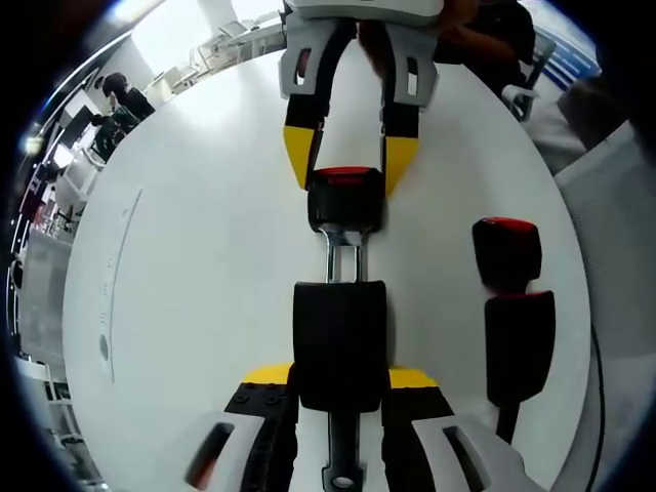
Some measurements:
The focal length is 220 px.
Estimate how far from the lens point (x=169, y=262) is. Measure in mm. Roughly 169 mm
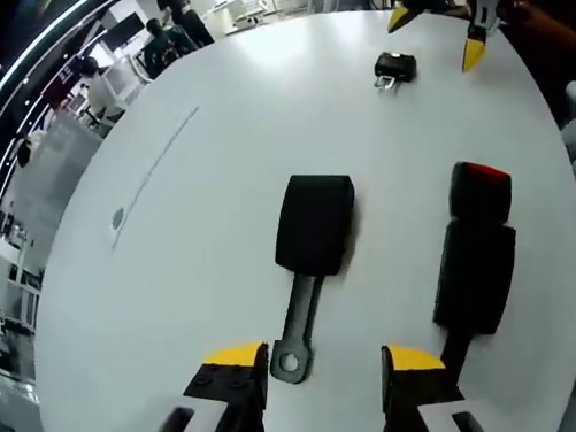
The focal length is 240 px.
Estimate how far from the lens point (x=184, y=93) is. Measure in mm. Roughly 493 mm
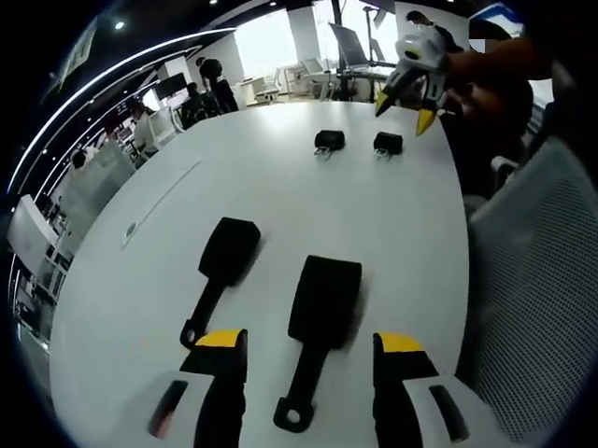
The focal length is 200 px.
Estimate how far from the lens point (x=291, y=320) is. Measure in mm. Roughly 151 mm
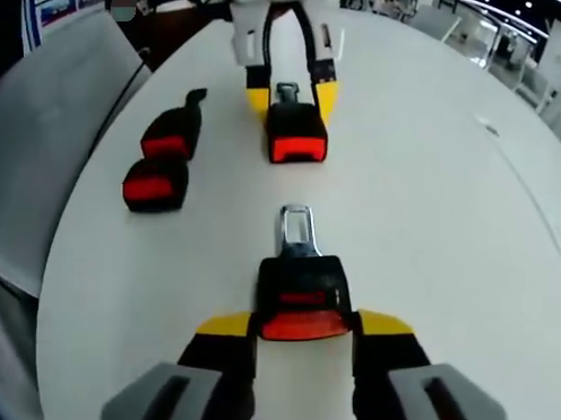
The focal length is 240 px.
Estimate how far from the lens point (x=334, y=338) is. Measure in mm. Roughly 125 mm
